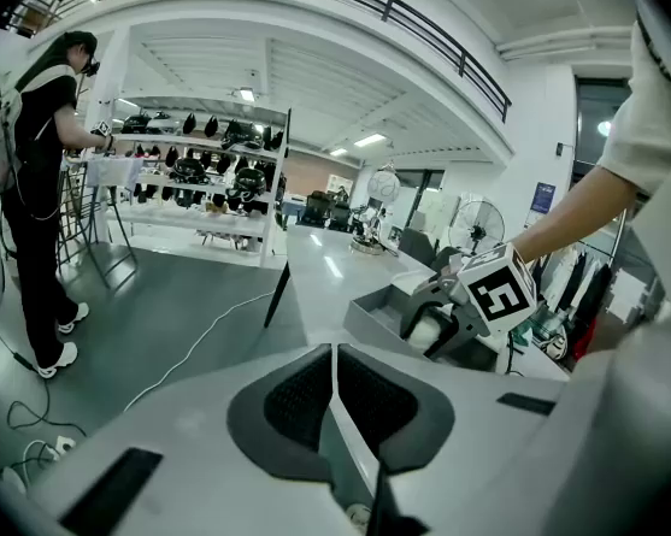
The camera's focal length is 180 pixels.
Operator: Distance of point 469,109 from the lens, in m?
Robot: 1.519 meters.
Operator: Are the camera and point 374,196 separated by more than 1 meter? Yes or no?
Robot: No.
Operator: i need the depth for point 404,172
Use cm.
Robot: 451.9 centimeters.
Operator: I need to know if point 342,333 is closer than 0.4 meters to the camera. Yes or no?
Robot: Yes.
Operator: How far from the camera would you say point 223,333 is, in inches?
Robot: 39.1 inches.
